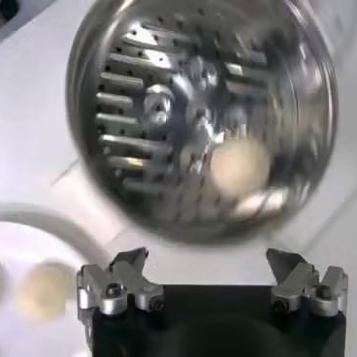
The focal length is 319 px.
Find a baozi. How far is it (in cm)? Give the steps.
Pixel: (240, 165)
Endpoints: (213, 182), (266, 151)
Size in the image = √((266 − 213)² + (182 − 151)²) = 61 px
Physical size ≈ 7.9 cm
Distance from the camera = focal length × physical size / size in the image = 319 × 7.9 / 61 = 41.3 cm
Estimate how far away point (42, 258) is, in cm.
47.9
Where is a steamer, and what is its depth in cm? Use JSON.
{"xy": [132, 116], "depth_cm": 38.4}
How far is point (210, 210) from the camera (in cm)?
41.3
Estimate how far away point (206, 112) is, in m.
0.407
